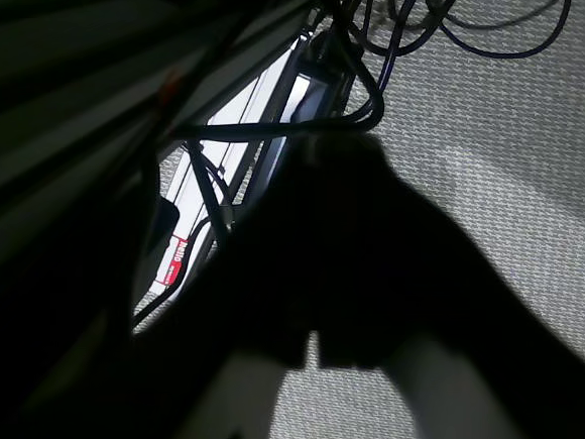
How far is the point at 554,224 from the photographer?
0.622 metres

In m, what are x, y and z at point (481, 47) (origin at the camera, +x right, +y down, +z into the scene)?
(0.195, -0.177, 0.546)

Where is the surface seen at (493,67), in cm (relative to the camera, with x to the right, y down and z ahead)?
(21.0, -15.9, 55.2)

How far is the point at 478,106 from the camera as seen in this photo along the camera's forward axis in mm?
576

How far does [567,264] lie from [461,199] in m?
0.155

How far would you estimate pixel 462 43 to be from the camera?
1.795 feet

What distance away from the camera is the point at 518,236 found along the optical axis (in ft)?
2.095

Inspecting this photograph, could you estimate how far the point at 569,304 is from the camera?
668 mm

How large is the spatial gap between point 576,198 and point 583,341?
0.209 meters

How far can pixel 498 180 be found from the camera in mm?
611

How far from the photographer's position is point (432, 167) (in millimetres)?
619

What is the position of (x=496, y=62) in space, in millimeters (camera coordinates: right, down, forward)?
(212, -163, 549)

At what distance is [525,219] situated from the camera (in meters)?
0.627

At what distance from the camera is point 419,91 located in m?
0.580
